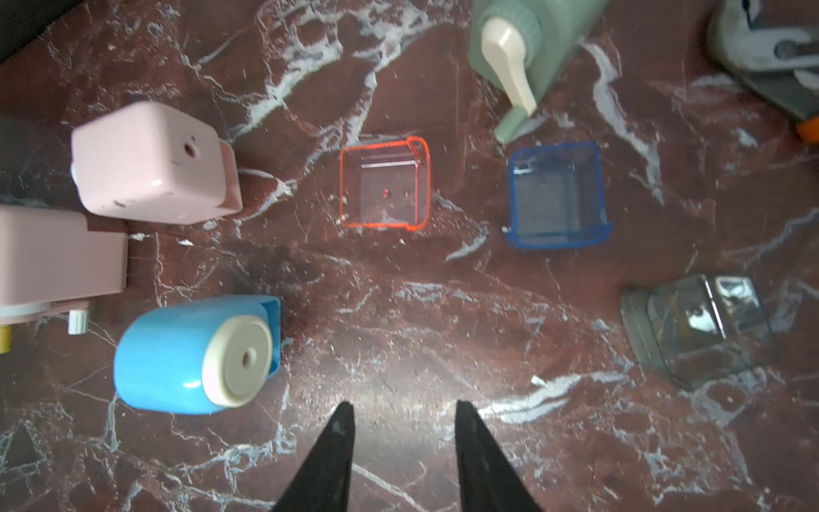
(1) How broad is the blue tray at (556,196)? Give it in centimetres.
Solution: Approx. 6.1 cm
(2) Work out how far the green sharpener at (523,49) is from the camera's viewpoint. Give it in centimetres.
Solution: Approx. 14.4 cm
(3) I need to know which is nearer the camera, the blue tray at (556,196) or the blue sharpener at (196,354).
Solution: The blue sharpener
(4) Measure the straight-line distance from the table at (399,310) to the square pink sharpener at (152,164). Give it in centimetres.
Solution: Approx. 17.5 cm
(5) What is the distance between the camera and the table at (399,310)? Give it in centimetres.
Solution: Approx. 21.8 cm
